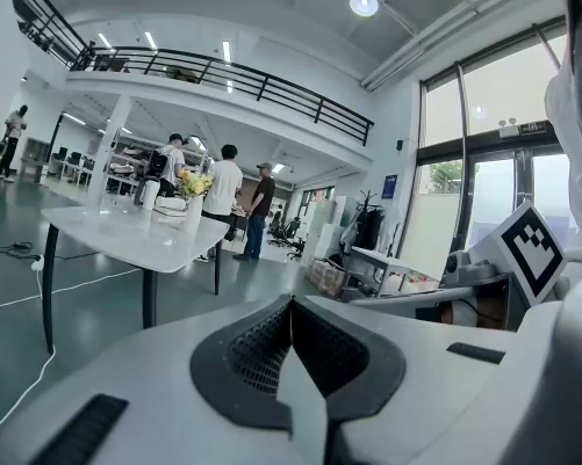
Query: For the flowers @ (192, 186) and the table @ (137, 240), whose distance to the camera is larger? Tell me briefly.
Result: The flowers, I'd say.
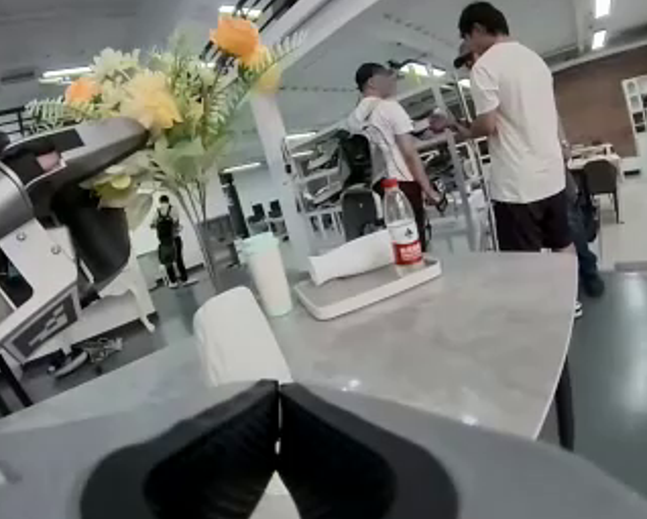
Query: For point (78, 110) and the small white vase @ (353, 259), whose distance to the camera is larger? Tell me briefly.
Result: The small white vase @ (353, 259), I'd say.
